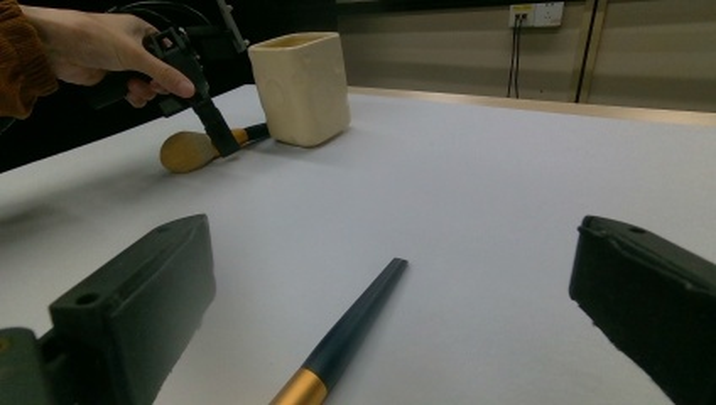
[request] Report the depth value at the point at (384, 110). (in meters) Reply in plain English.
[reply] The distance from the camera to the point at (384, 110) is 0.489 meters.
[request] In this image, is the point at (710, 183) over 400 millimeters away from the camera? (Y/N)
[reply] N
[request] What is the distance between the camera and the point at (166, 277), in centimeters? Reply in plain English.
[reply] Along the camera's viewing axis, the point at (166, 277) is 6.7 centimeters out.
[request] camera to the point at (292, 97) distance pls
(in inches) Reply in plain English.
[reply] Looking through the camera, the point at (292, 97) is about 14.8 inches away.
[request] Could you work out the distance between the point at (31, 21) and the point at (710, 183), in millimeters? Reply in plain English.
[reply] The point at (31, 21) and the point at (710, 183) sit about 533 millimeters from each other.
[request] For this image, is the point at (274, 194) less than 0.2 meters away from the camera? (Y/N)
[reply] N
